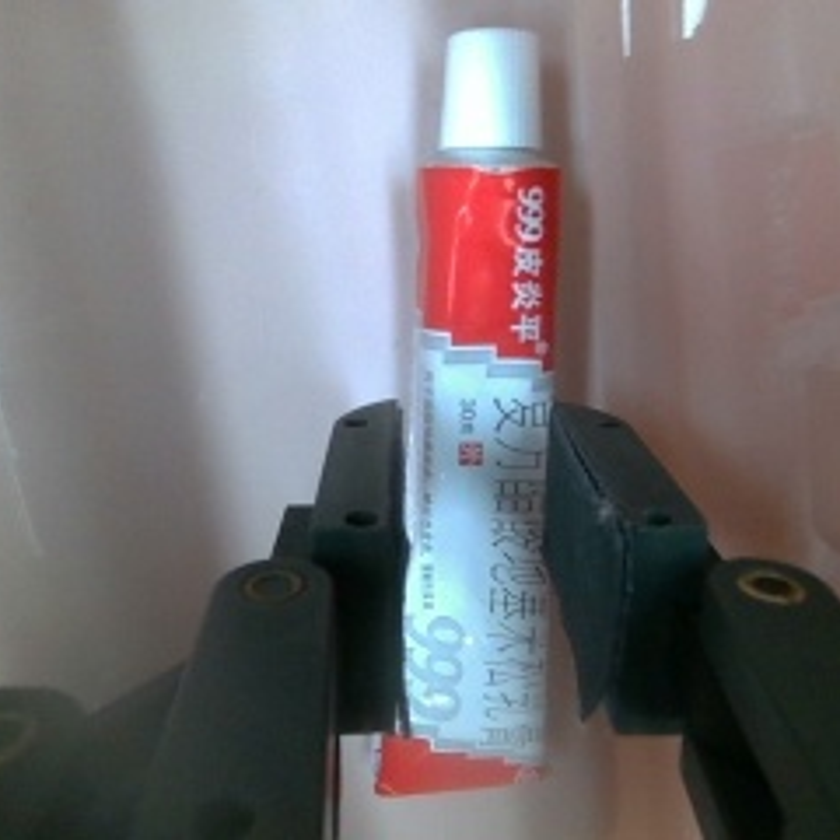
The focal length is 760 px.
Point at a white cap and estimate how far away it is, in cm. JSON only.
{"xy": [488, 113], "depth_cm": 8.7}
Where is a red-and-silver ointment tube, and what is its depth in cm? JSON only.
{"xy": [477, 596], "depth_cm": 10.4}
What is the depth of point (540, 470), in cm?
9.6
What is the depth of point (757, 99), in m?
0.124
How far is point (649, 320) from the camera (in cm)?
13.2
